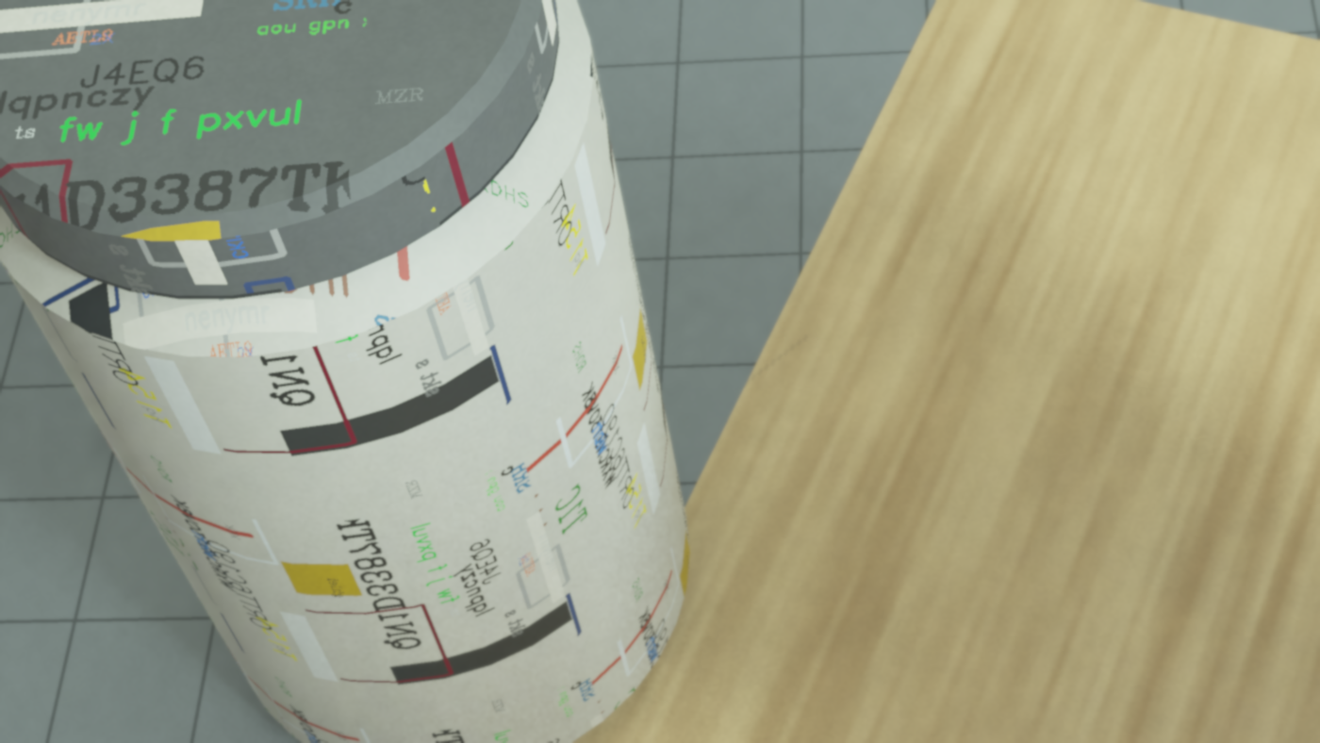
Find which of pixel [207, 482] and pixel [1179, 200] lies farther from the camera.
I think pixel [1179, 200].
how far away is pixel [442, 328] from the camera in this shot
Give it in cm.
About 26.2 cm.
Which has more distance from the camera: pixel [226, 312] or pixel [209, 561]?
Pixel [209, 561].
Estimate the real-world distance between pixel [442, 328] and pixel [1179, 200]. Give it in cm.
Close to 19.8 cm.
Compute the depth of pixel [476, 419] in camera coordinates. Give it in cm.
Roughly 27.8 cm from the viewpoint.
